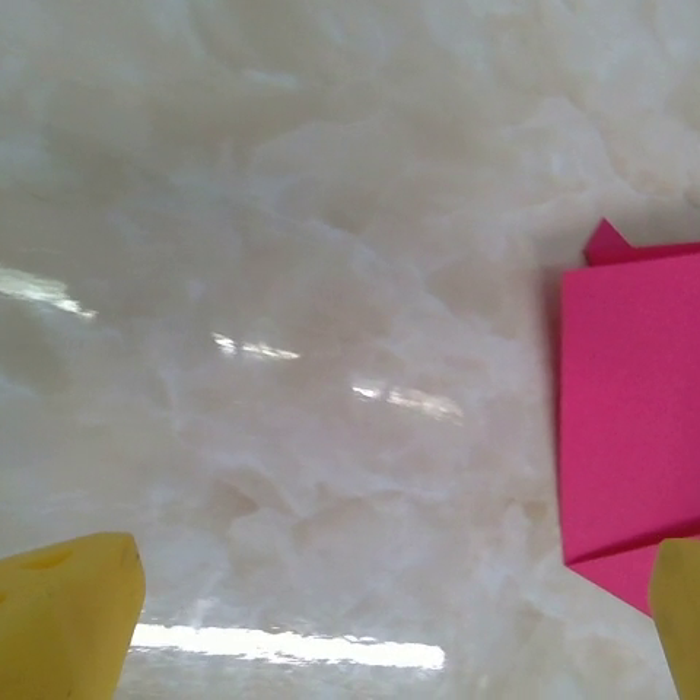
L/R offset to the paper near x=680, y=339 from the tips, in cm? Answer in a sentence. The left/right displacement of the paper near x=680, y=339 relative to the tool tip is 8.8 cm right.
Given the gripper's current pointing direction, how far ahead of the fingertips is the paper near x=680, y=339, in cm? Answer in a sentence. The gripper's remaining advance to be level with the paper near x=680, y=339 is 9.3 cm.
